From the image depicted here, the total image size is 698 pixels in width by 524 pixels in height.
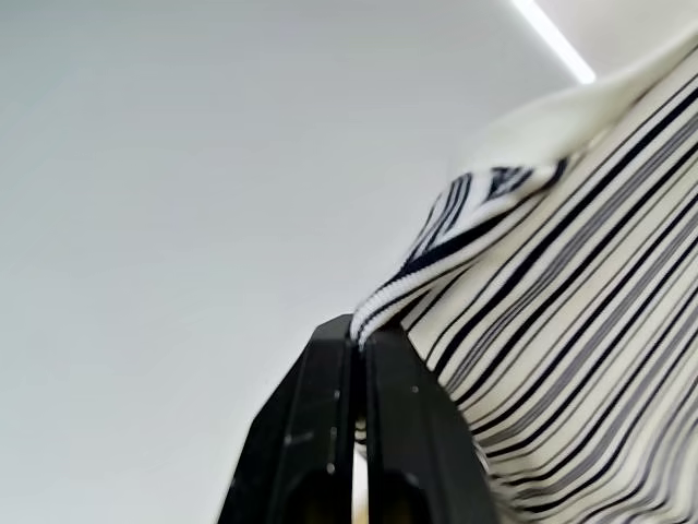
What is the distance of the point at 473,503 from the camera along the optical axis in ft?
0.17

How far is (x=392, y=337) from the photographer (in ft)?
0.26

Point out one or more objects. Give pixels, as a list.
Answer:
- striped T-shirt (567, 284)
